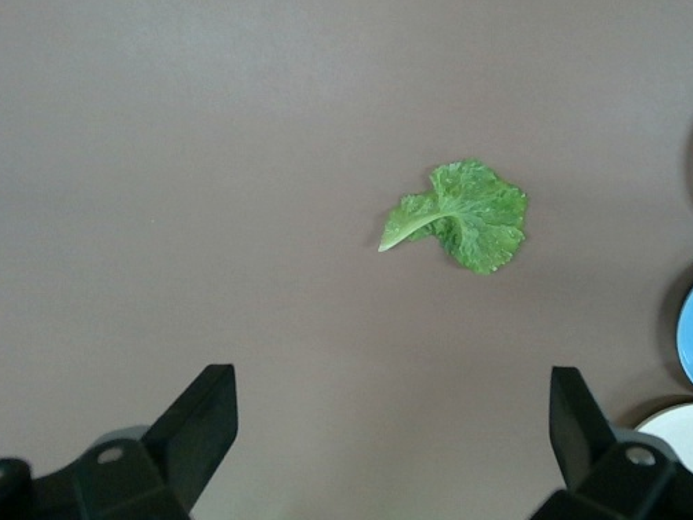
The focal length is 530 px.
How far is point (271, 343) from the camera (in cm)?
63.7
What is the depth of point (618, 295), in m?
0.640
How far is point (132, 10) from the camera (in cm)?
57.4
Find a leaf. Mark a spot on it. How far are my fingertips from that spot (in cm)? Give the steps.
Where the fingertips would meet: at (393, 397), depth ≈ 16.4 cm
Leaf: at (472, 211), depth ≈ 60.1 cm
Forward = object depth - fingertip depth = 60.1 - 16.4 = 43.7 cm
Right of the fingertips ≈ 6.2 cm
Down from the fingertips ≈ -4.5 cm
Straight-line distance = sqrt(forward^2 + right^2 + down^2) = sqrt(43.7^2 + 6.2^2 + (-4.5)^2) = 44.4 cm
